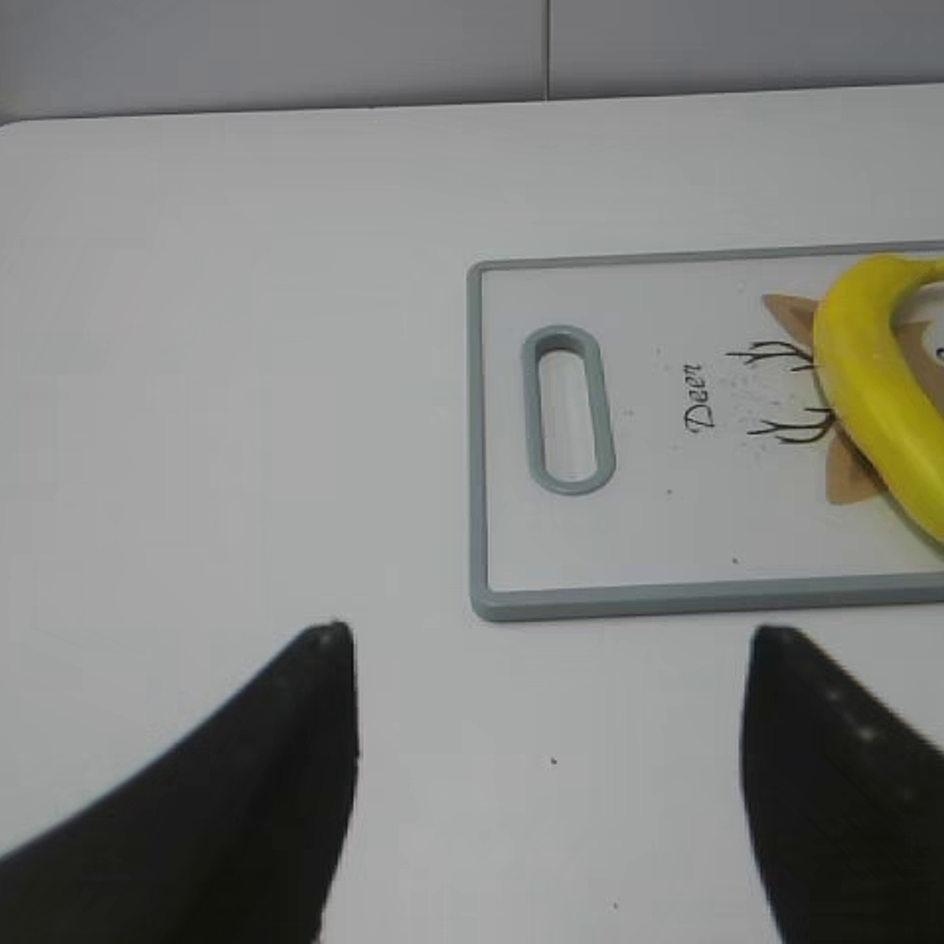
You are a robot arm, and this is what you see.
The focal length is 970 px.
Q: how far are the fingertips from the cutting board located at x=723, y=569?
0.299 m

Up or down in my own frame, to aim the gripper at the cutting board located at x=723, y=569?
down

